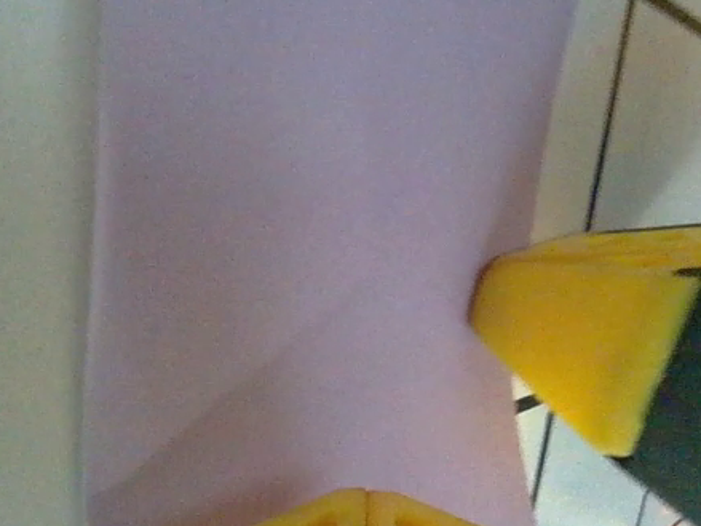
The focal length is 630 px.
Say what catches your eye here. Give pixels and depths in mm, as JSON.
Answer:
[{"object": "paper", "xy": [321, 194], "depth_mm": 93}]

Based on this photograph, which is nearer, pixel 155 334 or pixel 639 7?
pixel 155 334

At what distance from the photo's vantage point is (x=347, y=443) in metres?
0.109

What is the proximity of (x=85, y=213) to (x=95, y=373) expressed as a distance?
1.9 cm

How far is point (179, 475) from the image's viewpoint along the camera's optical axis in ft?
0.280

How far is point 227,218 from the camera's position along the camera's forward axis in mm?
83

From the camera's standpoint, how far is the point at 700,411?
0.112 metres

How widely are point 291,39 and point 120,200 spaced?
0.031 m

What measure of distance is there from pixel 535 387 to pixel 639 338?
0.071 ft

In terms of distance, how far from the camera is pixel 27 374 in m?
0.069

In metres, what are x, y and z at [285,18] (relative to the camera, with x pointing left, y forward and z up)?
(0.008, 0.083, 0.031)

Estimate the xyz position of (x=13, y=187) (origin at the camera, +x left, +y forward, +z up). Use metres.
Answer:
(0.034, 0.064, 0.008)

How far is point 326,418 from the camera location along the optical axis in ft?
0.342

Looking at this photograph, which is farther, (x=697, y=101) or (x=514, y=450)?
(x=697, y=101)

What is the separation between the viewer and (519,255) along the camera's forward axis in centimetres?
13.0

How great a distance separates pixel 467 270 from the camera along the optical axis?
12.4 cm

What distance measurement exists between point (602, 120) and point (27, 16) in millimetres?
128

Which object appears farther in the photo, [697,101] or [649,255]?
[697,101]
